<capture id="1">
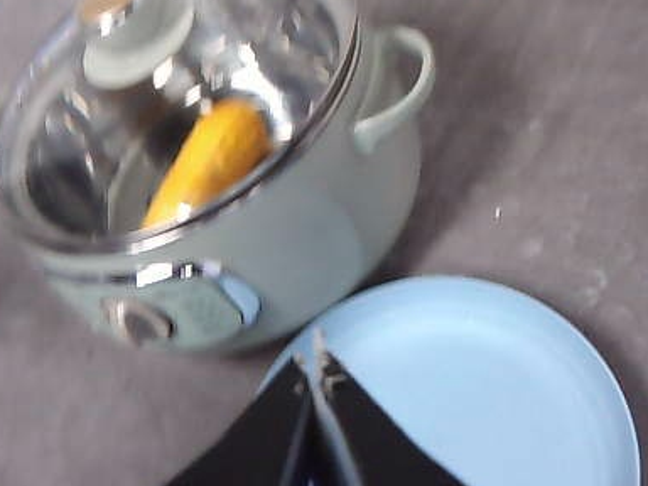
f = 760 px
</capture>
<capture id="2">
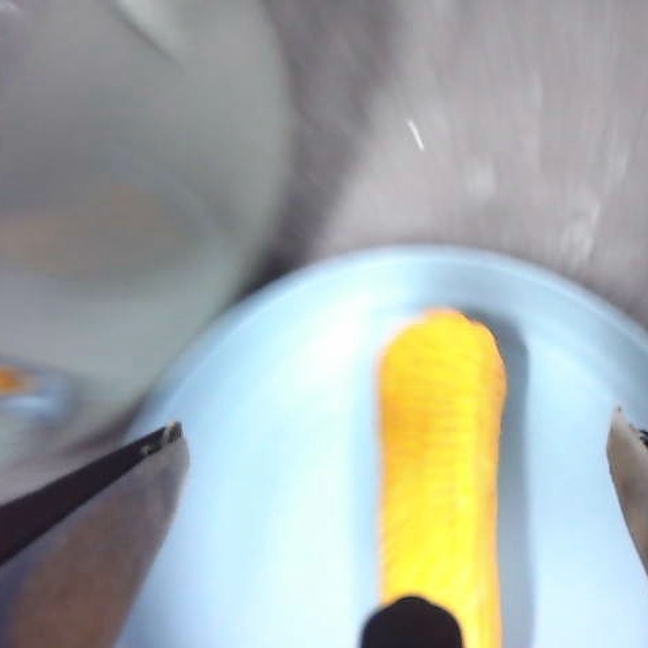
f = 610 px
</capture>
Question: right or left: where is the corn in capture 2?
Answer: Right

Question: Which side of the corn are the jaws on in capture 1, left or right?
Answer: Right

